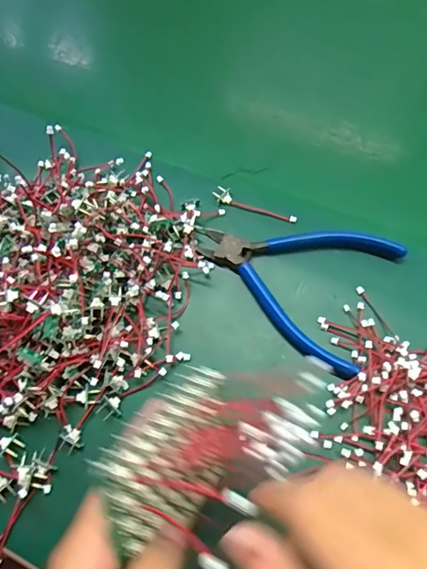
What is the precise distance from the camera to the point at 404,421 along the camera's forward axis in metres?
0.283

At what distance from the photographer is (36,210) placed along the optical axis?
1.056 feet

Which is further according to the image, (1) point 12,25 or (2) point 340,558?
(1) point 12,25

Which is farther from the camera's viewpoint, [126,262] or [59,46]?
[59,46]

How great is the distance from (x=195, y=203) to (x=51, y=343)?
147 millimetres

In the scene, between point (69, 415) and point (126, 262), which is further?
point (126, 262)

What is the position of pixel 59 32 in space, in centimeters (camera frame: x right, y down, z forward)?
(-37.3, -61.2, 110.4)

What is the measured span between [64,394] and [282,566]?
179mm

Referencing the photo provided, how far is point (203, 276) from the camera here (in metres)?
0.347

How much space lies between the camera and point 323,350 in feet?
1.015

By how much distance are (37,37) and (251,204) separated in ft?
3.301

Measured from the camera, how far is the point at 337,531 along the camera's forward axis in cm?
17.4

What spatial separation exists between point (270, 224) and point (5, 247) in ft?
0.634

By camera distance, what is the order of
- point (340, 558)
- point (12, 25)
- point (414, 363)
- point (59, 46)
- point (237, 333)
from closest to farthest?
point (340, 558), point (414, 363), point (237, 333), point (12, 25), point (59, 46)

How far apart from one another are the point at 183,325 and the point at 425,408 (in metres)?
0.165

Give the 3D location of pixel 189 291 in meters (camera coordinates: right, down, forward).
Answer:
(-0.017, 0.005, 0.337)

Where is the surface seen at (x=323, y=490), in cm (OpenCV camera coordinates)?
(4.5, 8.4, 18.6)

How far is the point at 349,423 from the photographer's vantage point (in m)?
0.289

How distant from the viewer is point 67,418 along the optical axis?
0.297 meters

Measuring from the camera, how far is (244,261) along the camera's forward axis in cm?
33.2

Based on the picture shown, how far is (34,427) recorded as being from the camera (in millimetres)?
301

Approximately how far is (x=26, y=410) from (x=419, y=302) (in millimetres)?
599

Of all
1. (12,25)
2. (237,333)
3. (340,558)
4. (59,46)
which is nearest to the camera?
(340,558)
